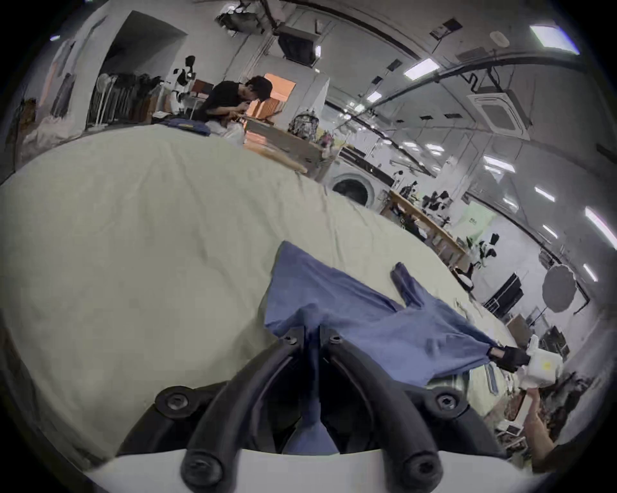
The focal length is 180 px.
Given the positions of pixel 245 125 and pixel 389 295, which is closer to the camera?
pixel 389 295

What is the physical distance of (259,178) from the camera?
22.57 inches

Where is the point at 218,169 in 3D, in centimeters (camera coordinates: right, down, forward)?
(-26.6, -22.9, 46.9)

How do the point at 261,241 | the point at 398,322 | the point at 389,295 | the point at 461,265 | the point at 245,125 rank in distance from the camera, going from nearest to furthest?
the point at 398,322 < the point at 261,241 < the point at 389,295 < the point at 245,125 < the point at 461,265

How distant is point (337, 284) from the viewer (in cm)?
33.5

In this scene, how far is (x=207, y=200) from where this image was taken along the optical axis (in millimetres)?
333

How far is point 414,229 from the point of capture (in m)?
4.117

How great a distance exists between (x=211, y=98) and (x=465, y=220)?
6.199m

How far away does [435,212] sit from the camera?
381.6cm

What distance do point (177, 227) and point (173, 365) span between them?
0.679 feet

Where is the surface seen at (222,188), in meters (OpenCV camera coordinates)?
(-0.210, -0.144, 0.402)

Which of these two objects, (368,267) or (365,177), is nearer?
(368,267)

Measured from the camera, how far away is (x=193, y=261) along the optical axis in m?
0.221

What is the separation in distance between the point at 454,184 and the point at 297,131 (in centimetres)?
678.1

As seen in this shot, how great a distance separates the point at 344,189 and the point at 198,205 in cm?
147.8

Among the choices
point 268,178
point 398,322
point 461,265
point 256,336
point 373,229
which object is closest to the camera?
point 256,336

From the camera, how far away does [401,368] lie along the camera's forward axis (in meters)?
0.175

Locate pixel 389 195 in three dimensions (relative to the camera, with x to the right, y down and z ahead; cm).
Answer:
(76.7, -49.5, 159.6)

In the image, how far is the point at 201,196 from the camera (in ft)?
1.090

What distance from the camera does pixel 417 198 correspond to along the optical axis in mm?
6166

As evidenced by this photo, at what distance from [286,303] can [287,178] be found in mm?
617

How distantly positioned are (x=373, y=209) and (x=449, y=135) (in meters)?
7.695

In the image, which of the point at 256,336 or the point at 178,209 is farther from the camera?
the point at 178,209
